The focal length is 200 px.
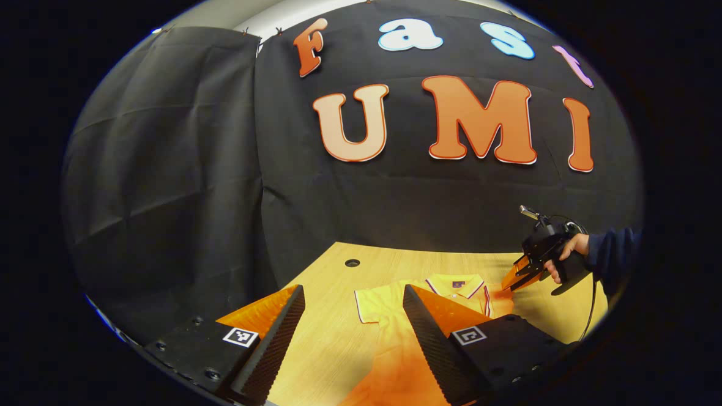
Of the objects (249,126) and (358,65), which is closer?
(358,65)

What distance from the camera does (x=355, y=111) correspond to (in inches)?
24.54

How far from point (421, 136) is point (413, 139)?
3.1cm

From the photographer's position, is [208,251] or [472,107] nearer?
[472,107]

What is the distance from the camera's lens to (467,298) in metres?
0.338

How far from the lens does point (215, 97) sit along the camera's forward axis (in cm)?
61.5

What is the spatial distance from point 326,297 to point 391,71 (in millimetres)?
802

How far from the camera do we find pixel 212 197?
2.135 ft

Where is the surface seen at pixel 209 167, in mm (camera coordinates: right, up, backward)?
(-642, 176, -639)

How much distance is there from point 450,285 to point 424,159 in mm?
417

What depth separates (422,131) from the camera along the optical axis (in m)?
0.552

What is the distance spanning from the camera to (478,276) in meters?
0.409

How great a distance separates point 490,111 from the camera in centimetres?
43.3

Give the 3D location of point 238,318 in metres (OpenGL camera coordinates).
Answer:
(-0.068, -0.075, -0.075)

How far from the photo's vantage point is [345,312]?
1.165 ft

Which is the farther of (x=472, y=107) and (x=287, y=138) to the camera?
(x=287, y=138)

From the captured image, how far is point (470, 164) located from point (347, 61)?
2.073 ft

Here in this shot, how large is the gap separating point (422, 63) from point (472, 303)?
2.599 ft

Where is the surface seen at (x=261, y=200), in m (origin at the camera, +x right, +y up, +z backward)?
(-0.496, 0.013, -0.891)

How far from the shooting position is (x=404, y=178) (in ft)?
2.042

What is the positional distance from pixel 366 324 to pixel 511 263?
449 millimetres
